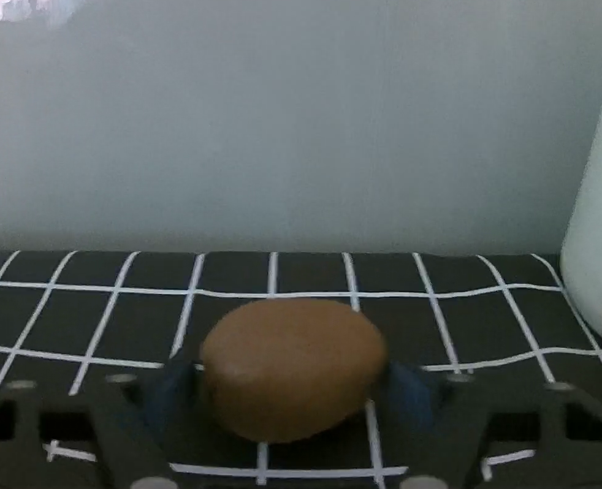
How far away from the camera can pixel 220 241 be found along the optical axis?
279 mm

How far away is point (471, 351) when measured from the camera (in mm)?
188

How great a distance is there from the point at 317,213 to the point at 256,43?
0.104m

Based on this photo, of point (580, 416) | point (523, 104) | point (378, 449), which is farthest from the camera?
point (523, 104)

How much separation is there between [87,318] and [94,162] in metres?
0.103

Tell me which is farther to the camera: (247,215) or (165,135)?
(247,215)

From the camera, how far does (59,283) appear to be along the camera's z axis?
0.222 metres

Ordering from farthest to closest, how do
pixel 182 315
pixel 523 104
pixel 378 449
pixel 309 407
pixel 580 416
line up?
pixel 523 104
pixel 182 315
pixel 378 449
pixel 309 407
pixel 580 416

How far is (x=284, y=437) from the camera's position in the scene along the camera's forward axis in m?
0.124

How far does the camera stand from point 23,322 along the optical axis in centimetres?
19.5

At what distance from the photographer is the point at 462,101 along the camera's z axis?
0.770 feet

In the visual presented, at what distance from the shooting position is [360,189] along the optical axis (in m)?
0.262

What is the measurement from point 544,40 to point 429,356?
0.604 feet

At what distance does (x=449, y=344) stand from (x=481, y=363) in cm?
1.7

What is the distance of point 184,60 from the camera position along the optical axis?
0.226 m

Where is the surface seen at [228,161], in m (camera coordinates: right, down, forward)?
(-0.041, -0.047, 0.256)

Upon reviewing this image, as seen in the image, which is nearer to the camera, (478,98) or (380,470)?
(380,470)

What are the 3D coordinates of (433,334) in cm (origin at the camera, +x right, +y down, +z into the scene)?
(6.0, 4.1, 19.9)

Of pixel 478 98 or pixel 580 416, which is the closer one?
pixel 580 416

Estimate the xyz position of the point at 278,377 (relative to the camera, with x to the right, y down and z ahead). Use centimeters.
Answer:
(-0.6, 3.6, 12.0)

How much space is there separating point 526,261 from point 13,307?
0.284 meters

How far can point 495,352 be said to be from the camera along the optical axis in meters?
0.187

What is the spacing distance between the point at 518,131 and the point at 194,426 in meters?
0.229
